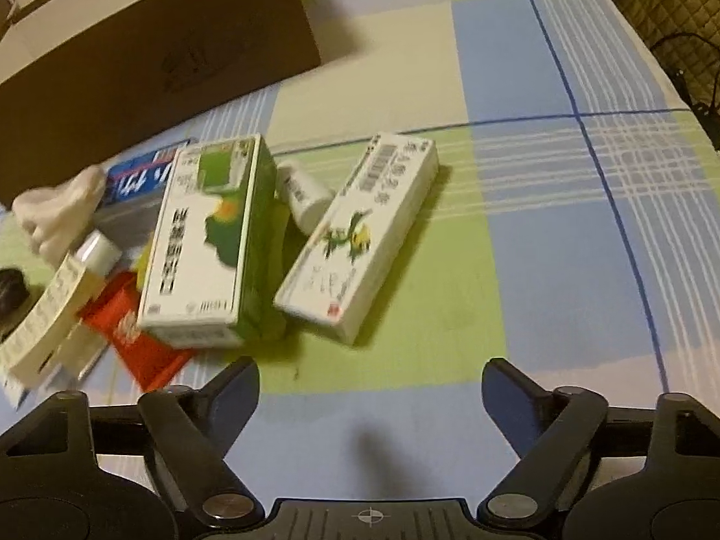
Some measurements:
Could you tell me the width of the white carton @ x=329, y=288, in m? Somewhere near 0.043 metres.
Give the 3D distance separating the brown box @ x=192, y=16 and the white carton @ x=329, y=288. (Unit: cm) Somewhere around 23.5 centimetres.
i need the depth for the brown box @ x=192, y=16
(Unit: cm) 31.0 centimetres or so.
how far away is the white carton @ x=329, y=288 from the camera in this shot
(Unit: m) Its depth is about 0.230 metres.
